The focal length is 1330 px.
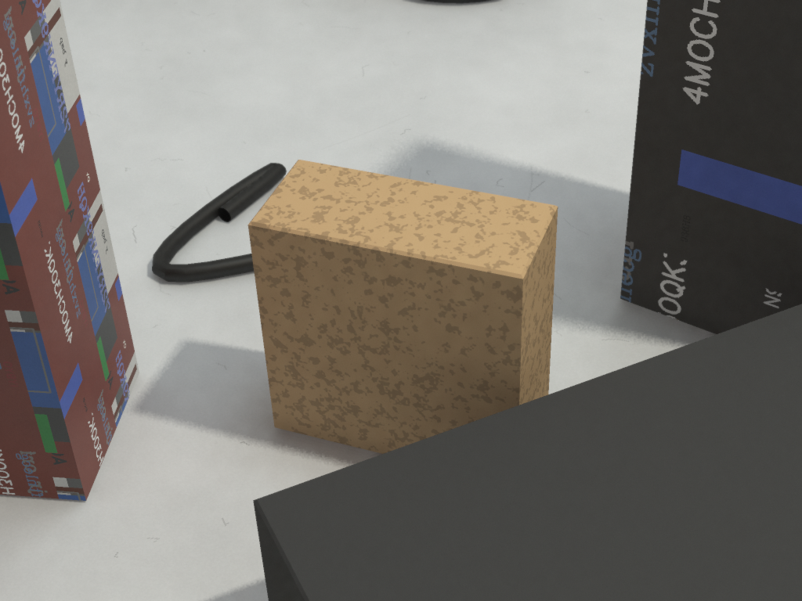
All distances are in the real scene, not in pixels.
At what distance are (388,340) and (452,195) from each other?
0.04 m

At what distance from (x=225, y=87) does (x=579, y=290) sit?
0.679 feet

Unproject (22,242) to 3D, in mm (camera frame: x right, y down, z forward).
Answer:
(-97, -15, 341)

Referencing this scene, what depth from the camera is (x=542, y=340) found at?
15.33 inches

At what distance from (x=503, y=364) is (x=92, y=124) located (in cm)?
27.3

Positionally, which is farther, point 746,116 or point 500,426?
point 746,116

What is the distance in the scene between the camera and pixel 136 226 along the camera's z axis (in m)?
0.51

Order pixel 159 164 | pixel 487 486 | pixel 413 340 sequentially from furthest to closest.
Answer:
pixel 159 164 → pixel 413 340 → pixel 487 486

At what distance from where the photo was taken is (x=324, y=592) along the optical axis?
30.9 cm

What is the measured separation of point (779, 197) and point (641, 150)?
0.05 metres

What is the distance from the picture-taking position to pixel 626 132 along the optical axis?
0.55 meters

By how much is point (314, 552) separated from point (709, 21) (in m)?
0.19

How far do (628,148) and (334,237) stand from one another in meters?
0.21

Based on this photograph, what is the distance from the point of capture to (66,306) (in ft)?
1.23

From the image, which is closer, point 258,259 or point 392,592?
point 392,592

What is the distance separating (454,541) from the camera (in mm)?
320

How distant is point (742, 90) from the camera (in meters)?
0.39

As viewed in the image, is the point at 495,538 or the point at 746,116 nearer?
the point at 495,538

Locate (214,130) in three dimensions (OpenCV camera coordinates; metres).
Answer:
(-0.079, -0.072, 0.561)

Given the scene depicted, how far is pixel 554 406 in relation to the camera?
35.5cm

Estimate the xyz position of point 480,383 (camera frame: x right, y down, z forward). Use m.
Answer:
(0.023, 0.023, 0.375)

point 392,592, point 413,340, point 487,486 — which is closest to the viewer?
point 392,592

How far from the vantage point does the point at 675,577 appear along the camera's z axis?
30.9 cm
